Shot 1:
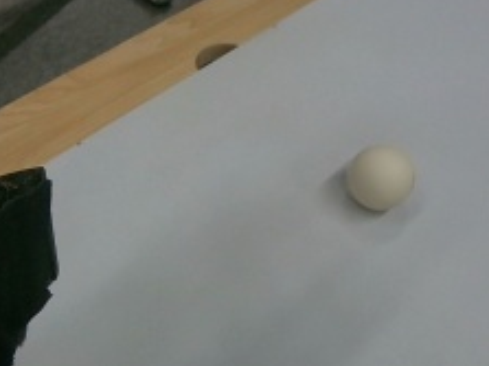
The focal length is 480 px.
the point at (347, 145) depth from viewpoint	13 in.
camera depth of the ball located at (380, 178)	11 in.
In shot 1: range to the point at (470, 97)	14 in.
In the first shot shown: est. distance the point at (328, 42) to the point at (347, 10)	2 in.
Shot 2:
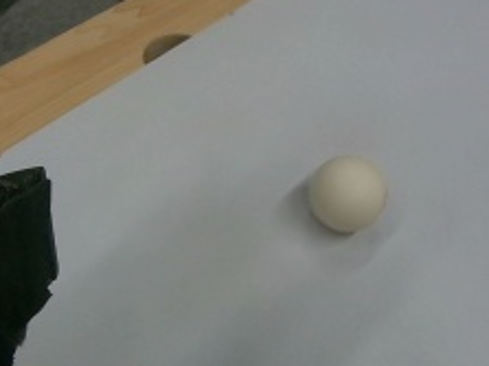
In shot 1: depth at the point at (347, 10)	17 in.
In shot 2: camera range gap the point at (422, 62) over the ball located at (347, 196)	4 in.
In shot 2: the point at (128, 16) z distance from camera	16 in.
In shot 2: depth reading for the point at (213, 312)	9 in.
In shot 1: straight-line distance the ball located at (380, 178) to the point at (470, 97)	6 in.
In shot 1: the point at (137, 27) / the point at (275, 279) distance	53 in.
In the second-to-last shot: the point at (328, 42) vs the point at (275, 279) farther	The point at (328, 42).
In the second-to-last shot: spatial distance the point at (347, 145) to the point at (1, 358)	11 in.
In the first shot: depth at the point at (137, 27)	57 in.
